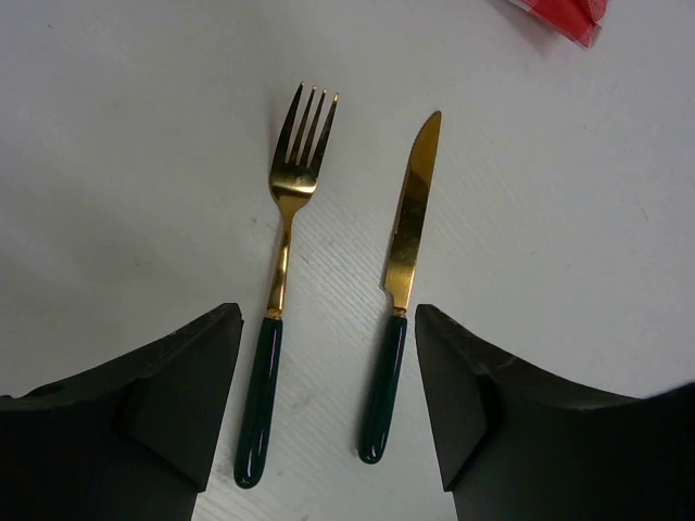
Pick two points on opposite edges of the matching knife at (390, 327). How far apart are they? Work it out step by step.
Real size ≈ 18.7 cm
Endpoints: (368, 463), (425, 122)
Size in pixels = √((425 - 368)² + (463 - 122)²) = 346 px
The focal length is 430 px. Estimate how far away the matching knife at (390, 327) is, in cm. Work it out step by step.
Distance from the camera = focal length · real size / size in pixels = 430 · 18.7 / 346 = 23.2 cm
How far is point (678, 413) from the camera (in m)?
0.038
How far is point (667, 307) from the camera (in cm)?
32.4
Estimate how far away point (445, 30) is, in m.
0.236
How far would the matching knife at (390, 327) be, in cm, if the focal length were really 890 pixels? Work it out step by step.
Distance from the camera = focal length · real size / size in pixels = 890 · 18.7 / 346 = 48.1 cm
